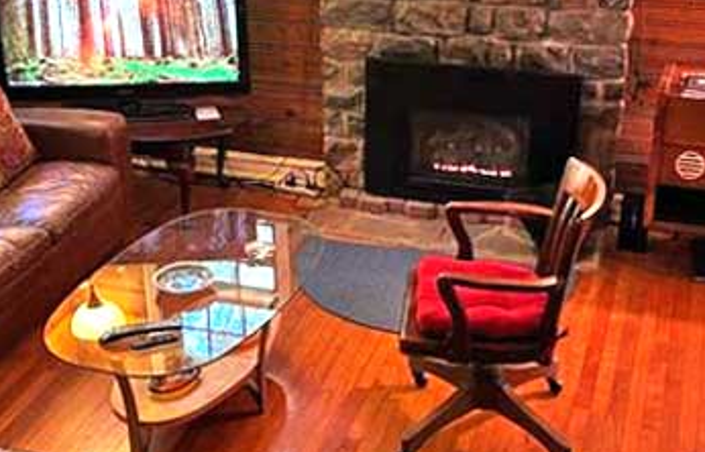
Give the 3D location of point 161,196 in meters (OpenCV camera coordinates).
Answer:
(-0.91, -0.14, 5.27)

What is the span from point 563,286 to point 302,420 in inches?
39.7

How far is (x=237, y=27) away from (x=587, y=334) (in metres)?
2.05

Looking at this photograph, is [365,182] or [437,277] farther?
[365,182]

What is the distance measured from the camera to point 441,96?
16.0 ft

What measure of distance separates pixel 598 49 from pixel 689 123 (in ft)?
1.76

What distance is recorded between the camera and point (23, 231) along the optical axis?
3904 millimetres

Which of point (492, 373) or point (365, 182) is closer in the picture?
point (492, 373)

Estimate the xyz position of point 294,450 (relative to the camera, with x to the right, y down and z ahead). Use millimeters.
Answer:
(-179, 695, 3416)

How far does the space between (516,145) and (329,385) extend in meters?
1.64

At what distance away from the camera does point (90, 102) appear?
4.96 meters

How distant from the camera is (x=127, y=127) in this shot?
4649 mm

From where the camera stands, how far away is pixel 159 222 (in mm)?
4987

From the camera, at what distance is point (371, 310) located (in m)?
4.29

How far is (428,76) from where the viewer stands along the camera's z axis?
485cm

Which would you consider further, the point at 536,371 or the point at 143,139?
the point at 143,139

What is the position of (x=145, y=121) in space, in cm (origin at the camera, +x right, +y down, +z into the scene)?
(-90, -46, 481)

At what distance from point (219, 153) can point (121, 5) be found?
0.80 m

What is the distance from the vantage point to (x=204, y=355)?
121 inches

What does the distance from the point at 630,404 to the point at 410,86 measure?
6.09 ft

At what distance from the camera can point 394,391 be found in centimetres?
373
